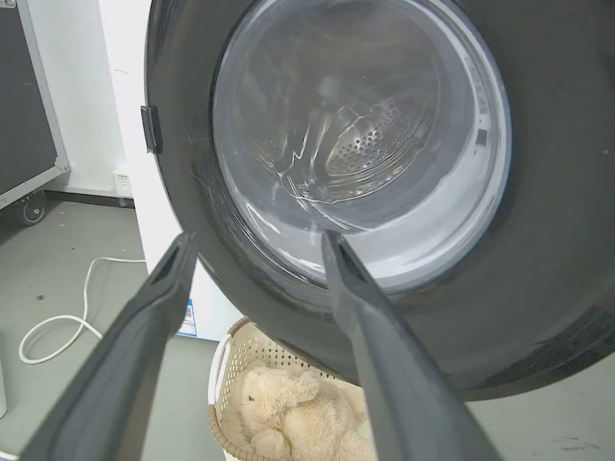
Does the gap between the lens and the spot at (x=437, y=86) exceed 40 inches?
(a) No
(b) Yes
(a) No
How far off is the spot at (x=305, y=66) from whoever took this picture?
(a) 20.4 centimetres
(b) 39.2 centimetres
(b) 39.2 centimetres
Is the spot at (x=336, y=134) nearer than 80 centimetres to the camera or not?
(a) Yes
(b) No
(a) Yes
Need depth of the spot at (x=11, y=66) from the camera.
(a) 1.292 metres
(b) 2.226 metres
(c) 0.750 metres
(c) 0.750 metres
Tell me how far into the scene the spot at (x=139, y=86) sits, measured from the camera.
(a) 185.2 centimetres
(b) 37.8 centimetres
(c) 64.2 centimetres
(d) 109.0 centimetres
(b) 37.8 centimetres
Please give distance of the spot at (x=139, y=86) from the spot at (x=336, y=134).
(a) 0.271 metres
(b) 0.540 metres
(a) 0.271 metres
